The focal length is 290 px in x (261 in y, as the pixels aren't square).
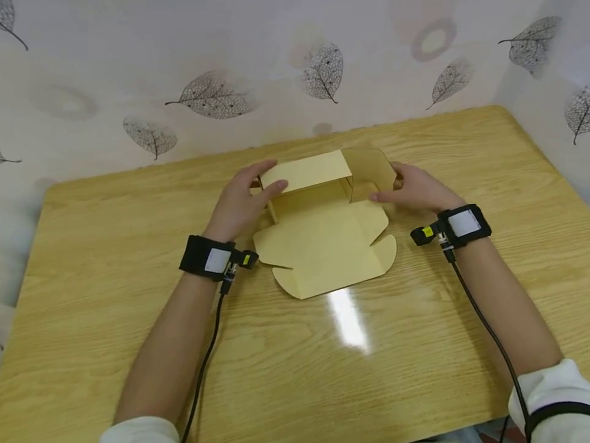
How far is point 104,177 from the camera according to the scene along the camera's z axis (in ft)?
2.080

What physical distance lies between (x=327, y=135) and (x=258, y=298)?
399 millimetres

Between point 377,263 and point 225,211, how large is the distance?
10.15 inches

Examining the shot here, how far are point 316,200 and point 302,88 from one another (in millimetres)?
217

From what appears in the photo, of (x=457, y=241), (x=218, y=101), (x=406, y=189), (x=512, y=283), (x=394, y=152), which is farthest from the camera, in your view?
(x=394, y=152)

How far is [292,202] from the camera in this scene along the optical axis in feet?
1.804

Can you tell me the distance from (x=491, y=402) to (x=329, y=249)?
326 millimetres

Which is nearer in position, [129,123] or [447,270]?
[447,270]

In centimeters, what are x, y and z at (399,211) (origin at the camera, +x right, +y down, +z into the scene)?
(19.2, -2.1, 52.0)

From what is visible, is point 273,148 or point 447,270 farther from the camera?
point 273,148

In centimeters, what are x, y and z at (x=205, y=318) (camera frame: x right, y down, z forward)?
(-11.6, 14.1, 39.7)

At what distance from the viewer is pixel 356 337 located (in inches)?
16.70

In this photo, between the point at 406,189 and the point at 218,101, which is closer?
the point at 406,189

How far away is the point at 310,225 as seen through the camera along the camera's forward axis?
20.84 inches

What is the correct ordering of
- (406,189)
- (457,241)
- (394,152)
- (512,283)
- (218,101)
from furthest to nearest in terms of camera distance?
(394,152)
(218,101)
(406,189)
(457,241)
(512,283)

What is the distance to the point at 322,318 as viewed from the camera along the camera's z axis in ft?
1.461

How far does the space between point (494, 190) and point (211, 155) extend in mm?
570

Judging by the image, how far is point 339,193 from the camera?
0.551 m

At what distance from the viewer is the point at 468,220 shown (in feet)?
1.215

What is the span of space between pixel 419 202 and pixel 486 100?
0.378 m

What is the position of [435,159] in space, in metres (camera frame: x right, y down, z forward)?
(0.282, -0.139, 0.561)

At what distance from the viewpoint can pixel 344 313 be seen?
17.45 inches

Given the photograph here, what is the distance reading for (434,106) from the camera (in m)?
0.600
